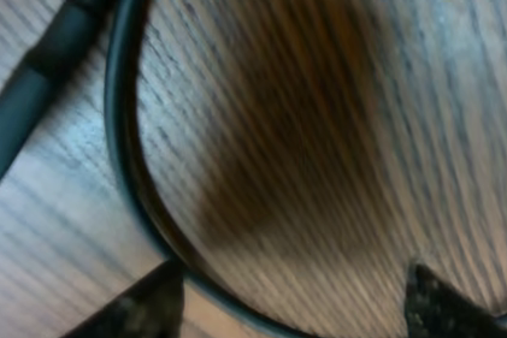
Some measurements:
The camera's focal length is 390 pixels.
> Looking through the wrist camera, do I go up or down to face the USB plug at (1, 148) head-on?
up
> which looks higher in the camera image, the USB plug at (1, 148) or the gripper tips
the USB plug at (1, 148)
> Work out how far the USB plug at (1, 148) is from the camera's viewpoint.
8.2 cm
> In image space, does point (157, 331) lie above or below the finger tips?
below
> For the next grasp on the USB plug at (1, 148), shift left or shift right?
left
